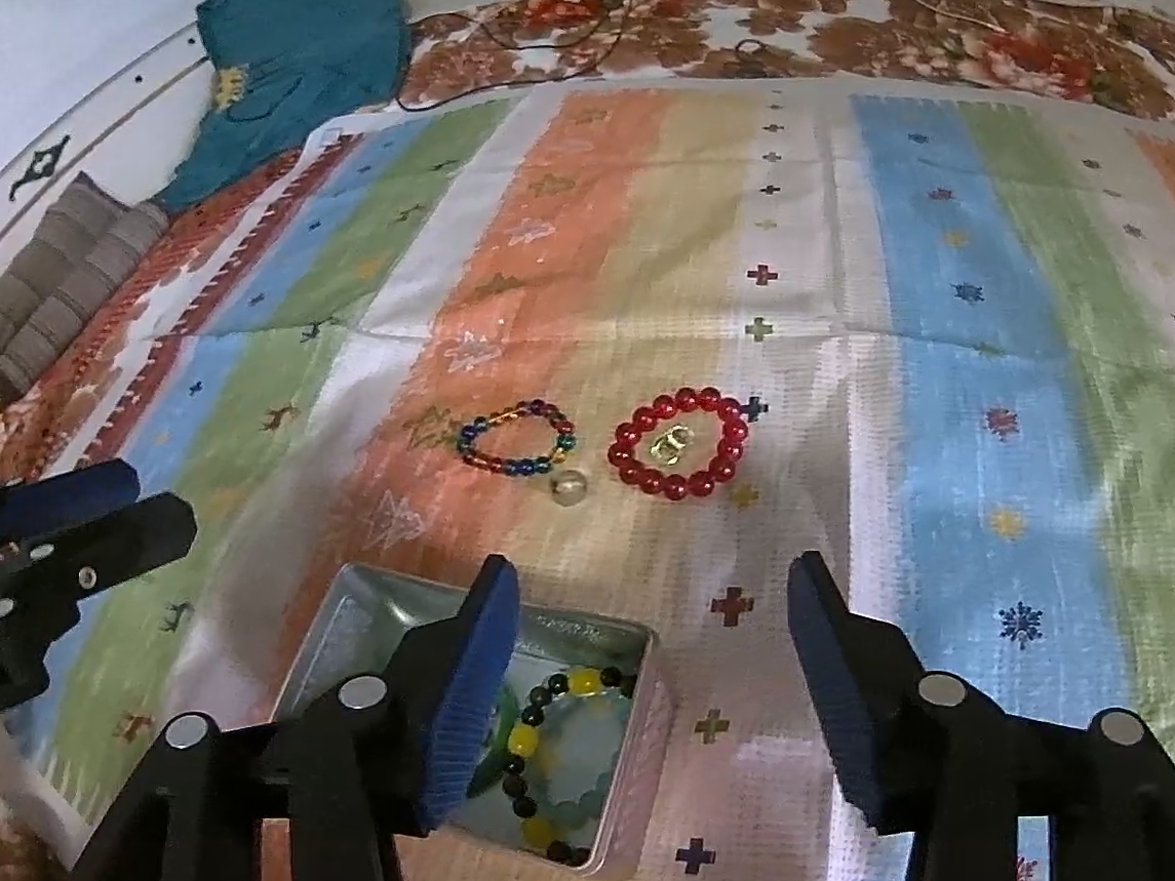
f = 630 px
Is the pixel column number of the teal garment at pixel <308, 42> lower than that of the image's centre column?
Yes
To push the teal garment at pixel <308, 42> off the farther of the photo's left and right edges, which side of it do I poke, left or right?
Left
